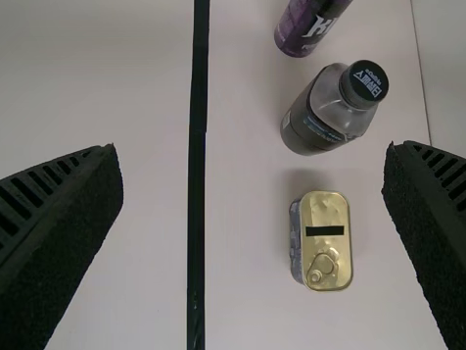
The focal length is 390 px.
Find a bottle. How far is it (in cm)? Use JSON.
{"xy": [333, 112], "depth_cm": 34.8}
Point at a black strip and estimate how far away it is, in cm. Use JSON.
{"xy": [198, 110], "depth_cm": 44.5}
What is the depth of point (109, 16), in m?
0.445
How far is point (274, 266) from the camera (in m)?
0.422
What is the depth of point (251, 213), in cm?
43.0
